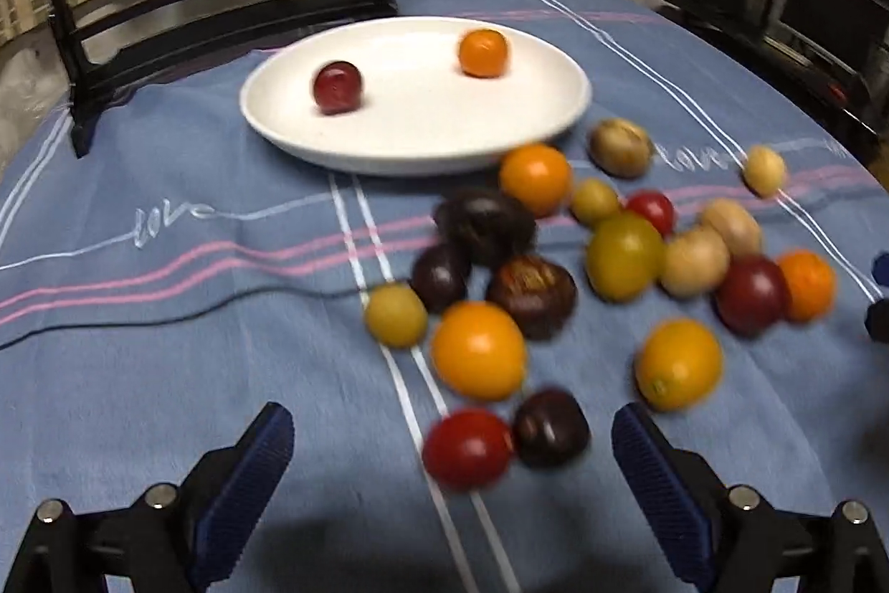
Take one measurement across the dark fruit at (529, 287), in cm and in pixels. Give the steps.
True size ≈ 3.6 cm
Opposite edges: (505, 264), (565, 321)
Size in pixels = √((565 − 505)² + (321 − 264)²) = 83 px
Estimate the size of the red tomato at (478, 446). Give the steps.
True size ≈ 3.1 cm
Opposite edges: (423, 464), (512, 435)
Size in pixels = √((512 − 423)² + (464 − 435)²) = 94 px
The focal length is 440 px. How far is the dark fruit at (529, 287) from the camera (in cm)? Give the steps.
Distance = focal length × true size ÷ size in pixels = 440 × 3.6 ÷ 83 = 19.1 cm
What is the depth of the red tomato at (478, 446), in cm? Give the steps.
Distance = focal length × true size ÷ size in pixels = 440 × 3.1 ÷ 94 = 14.5 cm
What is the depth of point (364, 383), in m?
0.174
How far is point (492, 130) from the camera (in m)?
0.289
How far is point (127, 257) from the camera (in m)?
0.211
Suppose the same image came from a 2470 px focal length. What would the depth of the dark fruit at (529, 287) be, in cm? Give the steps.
Distance = focal length × true size ÷ size in pixels = 2470 × 3.6 ÷ 83 = 107.1 cm
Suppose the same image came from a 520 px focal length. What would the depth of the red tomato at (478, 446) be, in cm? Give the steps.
Distance = focal length × true size ÷ size in pixels = 520 × 3.1 ÷ 94 = 17.1 cm
